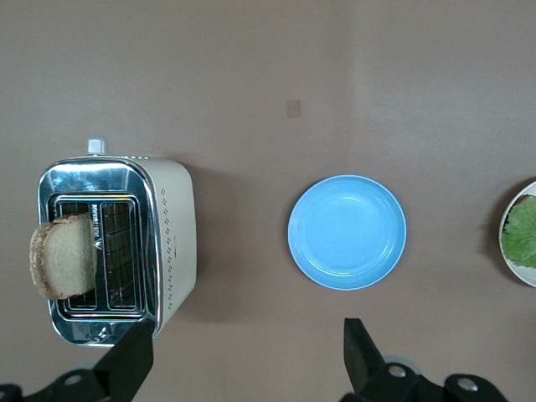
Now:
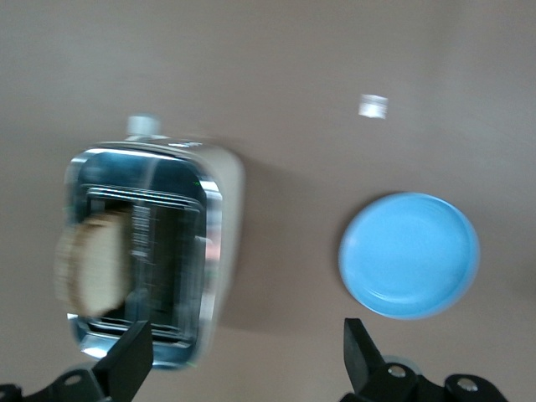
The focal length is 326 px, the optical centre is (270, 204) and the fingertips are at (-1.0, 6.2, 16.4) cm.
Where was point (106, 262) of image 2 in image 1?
[72, 254]
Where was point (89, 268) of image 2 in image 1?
[56, 257]
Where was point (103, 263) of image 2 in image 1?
[69, 254]
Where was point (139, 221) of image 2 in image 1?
[96, 217]
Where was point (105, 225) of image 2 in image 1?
[68, 223]
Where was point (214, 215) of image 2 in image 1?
[152, 205]
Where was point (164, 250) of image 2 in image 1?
[122, 242]
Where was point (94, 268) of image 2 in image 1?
[61, 258]
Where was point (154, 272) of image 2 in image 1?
[115, 261]
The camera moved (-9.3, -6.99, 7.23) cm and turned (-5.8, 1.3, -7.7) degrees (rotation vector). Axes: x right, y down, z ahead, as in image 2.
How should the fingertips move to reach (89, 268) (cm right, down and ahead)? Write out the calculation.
Match in image 1: (56, 257)
Lens distortion: small
Without the rotation = (56, 257) rotated by (5.8, -1.3, 7.7) degrees = (44, 194)
Shift in y = 194 - 268 = -74 px
Pixels from centre = 194 - 204 = -10 px
Depth = (focal length * move down - pixels from centre * move ahead) / shift = (326 * (-6.99) - (-10) * 7.23) / (-74) = (-2278.74 - (-72.3)) / (-74) = -2206.44 / (-74) = 29.8 cm
Right of the camera: about -16.8 cm
Down from the camera: about 5.9 cm
Offset = (right, down, depth) - fingertips = (-16.8, 5.9, 29.8) - (-1.0, 6.2, 16.4) = (-15.8, -0.3, 13.4) cm
Would closing now pinch that exact spot? no
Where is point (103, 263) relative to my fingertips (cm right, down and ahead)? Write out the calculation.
Match in image 1: (69, 254)
Lens distortion: small
Without the rotation = (69, 254) rotated by (5.8, -1.3, 7.7) degrees = (57, 193)
Shift in y = 193 - 263 = -70 px
Pixels from centre = 193 - 204 = -11 px
Depth = (focal length * move down - pixels from centre * move ahead) / shift = (326 * (-6.99) - (-11) * 7.23) / (-70) = (-2278.74 - (-79.53)) / (-70) = -2199.21 / (-70) = 31.4 cm
Right of the camera: about -16.3 cm
Down from the camera: about 5.7 cm
Offset = (right, down, depth) - fingertips = (-16.3, 5.7, 31.4) - (-1.0, 6.2, 16.4) = (-15.3, -0.5, 15.0) cm
Would closing now pinch that exact spot? no
